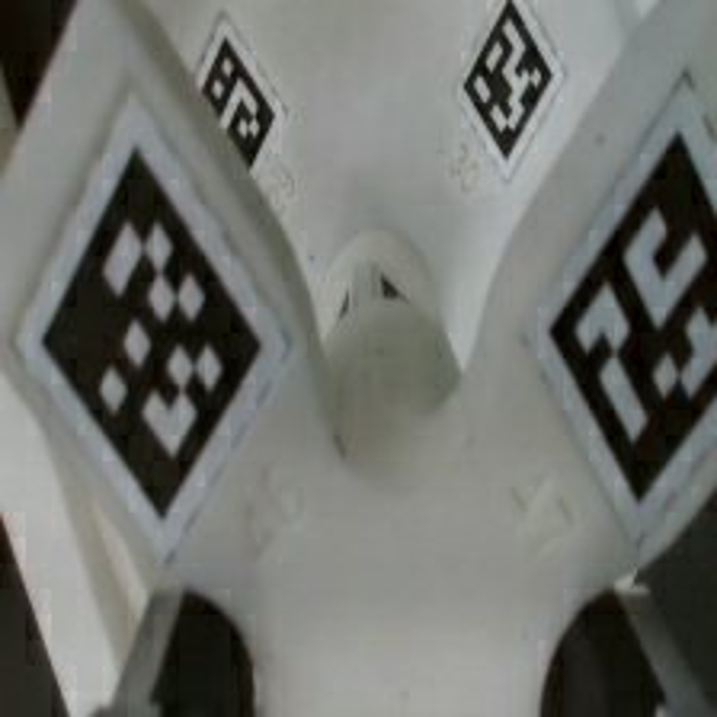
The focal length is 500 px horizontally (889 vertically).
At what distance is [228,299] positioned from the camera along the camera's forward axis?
6.1 centimetres

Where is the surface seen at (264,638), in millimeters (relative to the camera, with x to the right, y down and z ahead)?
(-14, 23, 72)

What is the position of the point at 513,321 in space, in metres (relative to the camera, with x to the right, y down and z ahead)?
(0.018, -0.002, 0.061)

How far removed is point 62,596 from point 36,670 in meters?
0.053

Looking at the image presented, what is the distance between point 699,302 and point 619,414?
1.2 centimetres

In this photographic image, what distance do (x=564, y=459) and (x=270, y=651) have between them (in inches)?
1.68

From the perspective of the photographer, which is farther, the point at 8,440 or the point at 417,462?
the point at 8,440

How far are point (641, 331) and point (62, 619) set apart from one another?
7.09 inches

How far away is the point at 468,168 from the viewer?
6.67 inches

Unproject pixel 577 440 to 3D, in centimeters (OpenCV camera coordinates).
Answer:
(2.7, 0.6, 6.4)

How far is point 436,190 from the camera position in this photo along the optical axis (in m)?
0.171

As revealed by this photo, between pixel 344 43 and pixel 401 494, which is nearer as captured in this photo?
pixel 401 494

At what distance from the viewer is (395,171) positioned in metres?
0.170

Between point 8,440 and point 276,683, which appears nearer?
point 276,683

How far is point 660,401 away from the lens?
63 mm

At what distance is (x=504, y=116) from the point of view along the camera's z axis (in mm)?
166

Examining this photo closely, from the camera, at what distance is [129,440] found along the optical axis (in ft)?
0.212

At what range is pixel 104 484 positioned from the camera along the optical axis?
0.216ft

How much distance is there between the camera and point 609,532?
66 mm

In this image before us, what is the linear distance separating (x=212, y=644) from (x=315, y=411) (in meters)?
0.025

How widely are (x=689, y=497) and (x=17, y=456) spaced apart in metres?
0.177
